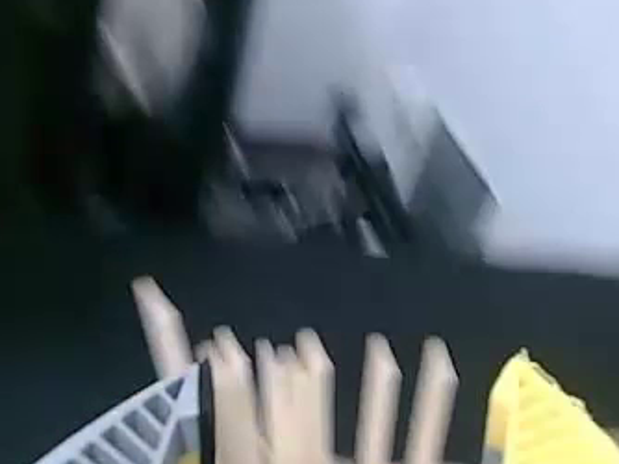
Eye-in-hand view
farther of the spot at column 588, row 19 and the spot at column 466, row 416 ... The spot at column 588, row 19.
